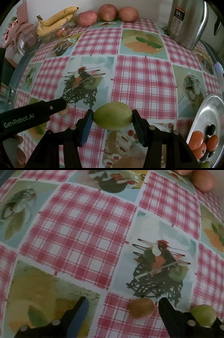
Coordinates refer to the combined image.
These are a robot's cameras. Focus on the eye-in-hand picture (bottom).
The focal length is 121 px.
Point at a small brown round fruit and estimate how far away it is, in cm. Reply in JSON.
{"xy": [140, 308], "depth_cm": 11.3}
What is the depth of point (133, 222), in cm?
14.9
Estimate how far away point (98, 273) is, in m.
0.128
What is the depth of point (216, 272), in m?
0.176
